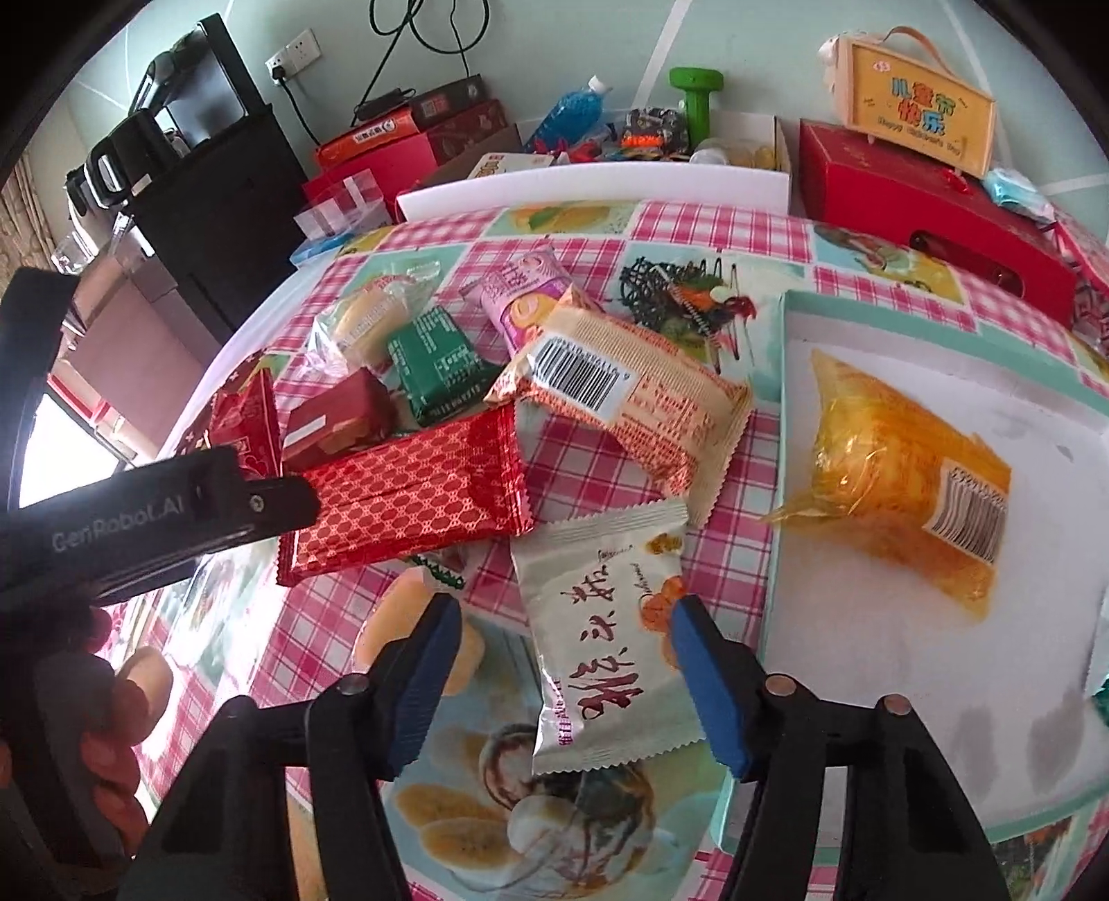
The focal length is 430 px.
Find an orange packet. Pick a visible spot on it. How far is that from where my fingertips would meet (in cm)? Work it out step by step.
Where the fingertips would meet: pixel (565, 606), depth ≈ 12.9 cm
Orange packet: pixel (598, 370), depth ≈ 15.2 cm
Ahead = object depth - fingertip depth = 15.2 - 12.9 = 2.3 cm
Right of the fingertips ≈ 1.2 cm
Down from the fingertips ≈ -8.0 cm
Straight-line distance = √(ahead² + right² + down²) = √(2.3² + 1.2² + (-8.0)²) = 8.4 cm
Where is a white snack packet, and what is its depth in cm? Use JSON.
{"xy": [602, 586], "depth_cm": 14.0}
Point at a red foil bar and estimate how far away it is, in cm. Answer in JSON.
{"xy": [444, 486], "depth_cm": 15.9}
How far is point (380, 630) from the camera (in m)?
0.126
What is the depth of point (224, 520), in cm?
6.8
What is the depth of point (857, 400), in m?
0.105
